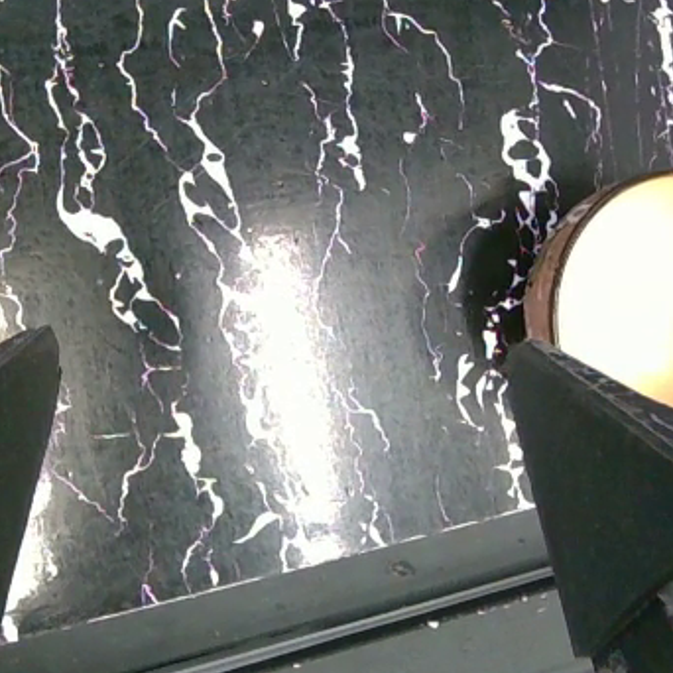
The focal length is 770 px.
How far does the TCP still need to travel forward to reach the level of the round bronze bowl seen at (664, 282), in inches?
6.0
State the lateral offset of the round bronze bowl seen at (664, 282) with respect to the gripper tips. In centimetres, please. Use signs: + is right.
18.4
